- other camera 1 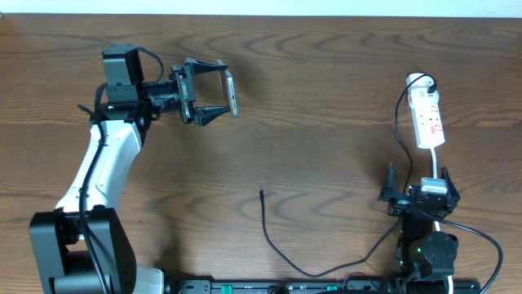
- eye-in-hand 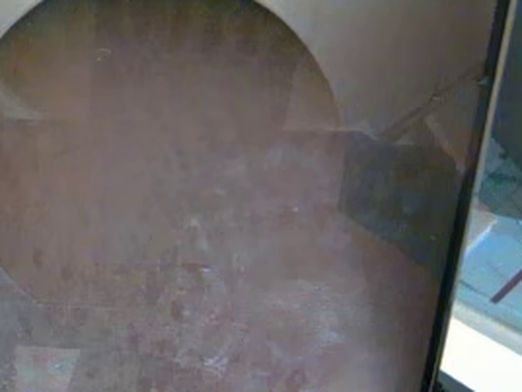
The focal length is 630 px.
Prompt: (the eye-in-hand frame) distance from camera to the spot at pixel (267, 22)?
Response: Somewhere near 0.073 m.

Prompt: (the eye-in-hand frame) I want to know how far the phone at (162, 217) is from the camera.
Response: It's about 0.079 m away.

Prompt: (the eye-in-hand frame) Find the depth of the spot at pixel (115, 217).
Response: 0.078 m or so.

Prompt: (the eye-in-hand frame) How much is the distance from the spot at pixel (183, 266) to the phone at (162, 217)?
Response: Straight line: 0.007 m.

